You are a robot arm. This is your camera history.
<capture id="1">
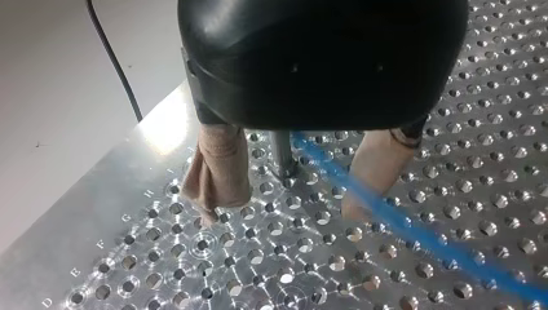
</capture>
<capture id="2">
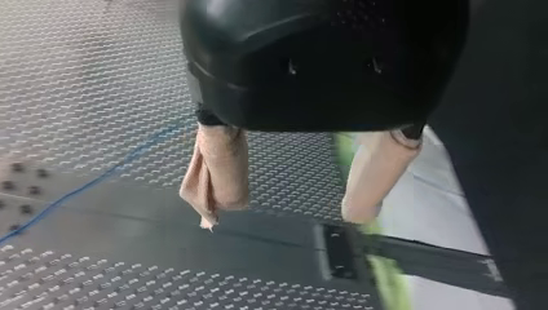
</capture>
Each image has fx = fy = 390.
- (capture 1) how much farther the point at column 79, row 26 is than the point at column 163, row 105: 125.6 cm.
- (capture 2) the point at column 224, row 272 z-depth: 52.8 cm.
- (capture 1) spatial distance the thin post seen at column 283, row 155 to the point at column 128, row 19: 155.2 cm.
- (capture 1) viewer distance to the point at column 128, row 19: 154.8 cm.
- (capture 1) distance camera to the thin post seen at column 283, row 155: 23.4 cm.
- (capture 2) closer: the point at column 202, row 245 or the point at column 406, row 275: The point at column 202, row 245.
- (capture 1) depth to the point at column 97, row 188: 25.6 cm.
